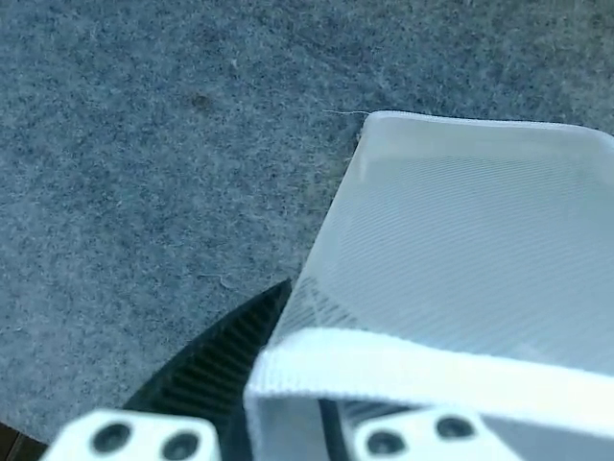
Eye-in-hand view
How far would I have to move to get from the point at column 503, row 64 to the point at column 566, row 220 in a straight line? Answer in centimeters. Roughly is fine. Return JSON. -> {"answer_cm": 10}
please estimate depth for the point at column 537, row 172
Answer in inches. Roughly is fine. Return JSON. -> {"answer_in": 10}
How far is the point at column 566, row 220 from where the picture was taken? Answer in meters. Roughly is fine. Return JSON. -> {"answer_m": 0.24}
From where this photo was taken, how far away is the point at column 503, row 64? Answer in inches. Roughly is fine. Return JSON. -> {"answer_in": 10}
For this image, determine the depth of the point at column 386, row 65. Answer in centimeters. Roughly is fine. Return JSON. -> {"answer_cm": 27}
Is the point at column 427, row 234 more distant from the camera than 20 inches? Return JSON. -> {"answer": false}
